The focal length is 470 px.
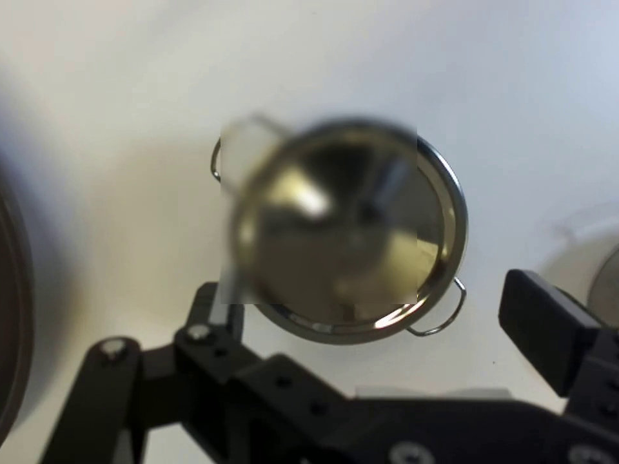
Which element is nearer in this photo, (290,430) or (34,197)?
(290,430)

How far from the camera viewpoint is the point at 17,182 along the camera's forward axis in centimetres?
24.9

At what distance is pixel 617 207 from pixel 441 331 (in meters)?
0.119

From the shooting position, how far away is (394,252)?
19.8 centimetres

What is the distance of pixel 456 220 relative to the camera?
199 mm

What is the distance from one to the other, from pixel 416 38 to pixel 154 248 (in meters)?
0.179

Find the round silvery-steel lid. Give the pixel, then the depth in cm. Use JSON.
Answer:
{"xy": [352, 232], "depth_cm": 19.5}

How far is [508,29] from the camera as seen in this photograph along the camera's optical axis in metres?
0.244

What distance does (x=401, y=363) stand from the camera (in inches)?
11.61

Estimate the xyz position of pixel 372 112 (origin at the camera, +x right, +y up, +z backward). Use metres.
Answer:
(0.033, 0.063, -0.251)

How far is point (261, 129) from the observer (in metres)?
0.249

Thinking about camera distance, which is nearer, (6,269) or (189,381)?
(189,381)

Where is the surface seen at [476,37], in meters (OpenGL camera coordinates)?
(0.084, 0.098, -0.244)

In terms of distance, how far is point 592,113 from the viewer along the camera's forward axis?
25.9 centimetres

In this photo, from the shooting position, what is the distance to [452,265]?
203 mm

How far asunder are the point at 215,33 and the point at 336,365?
0.200 m

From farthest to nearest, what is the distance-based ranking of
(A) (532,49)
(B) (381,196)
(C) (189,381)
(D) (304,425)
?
1. (A) (532,49)
2. (B) (381,196)
3. (C) (189,381)
4. (D) (304,425)

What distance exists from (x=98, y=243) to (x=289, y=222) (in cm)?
13.1
